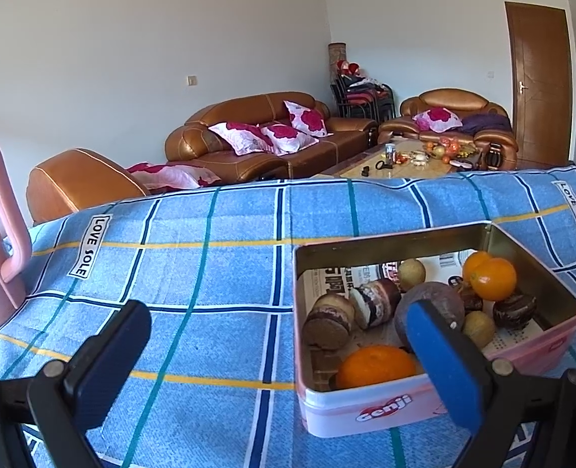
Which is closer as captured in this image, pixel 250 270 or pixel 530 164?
pixel 250 270

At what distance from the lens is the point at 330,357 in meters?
0.20

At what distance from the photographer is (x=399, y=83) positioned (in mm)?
3562

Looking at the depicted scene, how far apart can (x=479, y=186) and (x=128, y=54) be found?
2.47 m

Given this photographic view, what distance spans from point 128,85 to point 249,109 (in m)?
1.12

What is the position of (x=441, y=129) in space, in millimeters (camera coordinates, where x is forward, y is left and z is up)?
(2762, -1595, 1054)

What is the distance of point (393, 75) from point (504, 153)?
1950mm

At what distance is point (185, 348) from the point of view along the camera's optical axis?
0.22 m

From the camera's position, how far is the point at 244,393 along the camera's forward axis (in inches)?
7.12

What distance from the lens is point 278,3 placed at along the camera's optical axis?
2881 millimetres

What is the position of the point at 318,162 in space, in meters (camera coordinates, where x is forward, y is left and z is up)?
(2.362, -0.242, 0.559)

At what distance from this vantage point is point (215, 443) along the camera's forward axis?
0.476 feet

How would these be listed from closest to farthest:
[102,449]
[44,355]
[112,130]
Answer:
[102,449]
[44,355]
[112,130]

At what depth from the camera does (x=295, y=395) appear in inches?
6.97

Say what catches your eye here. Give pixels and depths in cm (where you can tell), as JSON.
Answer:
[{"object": "open pink tin", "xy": [387, 416], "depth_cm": 12.9}, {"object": "dark purple fruit", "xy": [430, 298]}, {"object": "blue checked tablecloth", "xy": [196, 273], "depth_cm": 29.4}]

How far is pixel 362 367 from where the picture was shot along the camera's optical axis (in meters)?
0.15

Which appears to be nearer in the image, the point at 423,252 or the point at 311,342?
the point at 311,342

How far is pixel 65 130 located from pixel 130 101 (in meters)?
0.57
